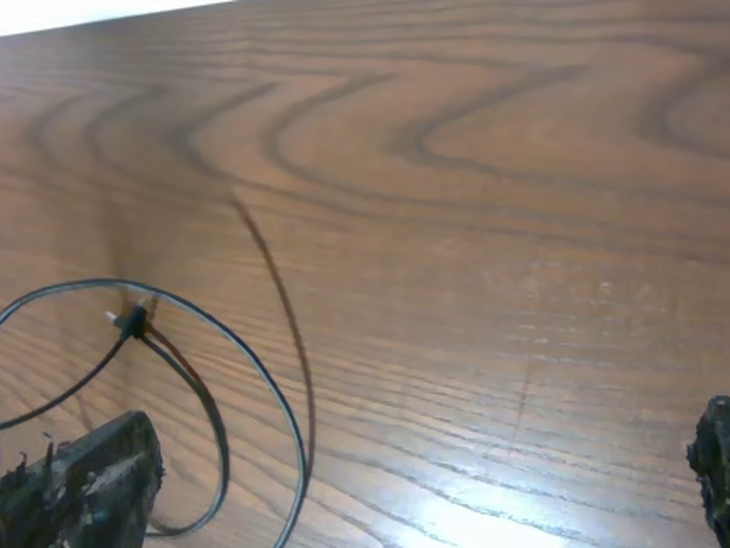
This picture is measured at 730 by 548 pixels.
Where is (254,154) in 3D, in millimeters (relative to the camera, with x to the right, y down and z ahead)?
(-77, -84, 390)

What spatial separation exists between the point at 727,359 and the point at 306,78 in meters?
0.297

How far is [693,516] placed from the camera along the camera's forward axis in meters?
0.241

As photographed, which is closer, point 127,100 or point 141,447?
point 141,447

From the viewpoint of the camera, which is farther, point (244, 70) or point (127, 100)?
point (127, 100)

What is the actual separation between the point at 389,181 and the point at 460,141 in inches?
1.97

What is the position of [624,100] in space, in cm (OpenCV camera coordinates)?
(13.1, -8.7, 26.5)

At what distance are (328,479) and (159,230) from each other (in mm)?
229

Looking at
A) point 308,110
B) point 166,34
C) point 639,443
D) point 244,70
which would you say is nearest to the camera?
point 639,443

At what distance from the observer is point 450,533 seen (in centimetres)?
30.1

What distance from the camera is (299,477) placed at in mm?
352

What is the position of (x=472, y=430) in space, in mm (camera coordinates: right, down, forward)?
(59, 85, 297)

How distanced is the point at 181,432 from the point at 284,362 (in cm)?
10.8

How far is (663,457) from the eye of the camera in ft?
0.815

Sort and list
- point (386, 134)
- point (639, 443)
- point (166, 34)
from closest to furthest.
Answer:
1. point (639, 443)
2. point (386, 134)
3. point (166, 34)

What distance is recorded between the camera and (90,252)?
477 millimetres

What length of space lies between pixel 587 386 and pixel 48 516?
9.81 inches

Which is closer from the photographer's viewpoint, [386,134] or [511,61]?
[511,61]

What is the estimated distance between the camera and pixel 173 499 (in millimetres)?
411

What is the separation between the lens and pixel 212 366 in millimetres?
398

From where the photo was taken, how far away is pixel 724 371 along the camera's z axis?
237mm

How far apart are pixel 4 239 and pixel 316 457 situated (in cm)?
39.9

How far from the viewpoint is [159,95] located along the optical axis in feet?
1.457
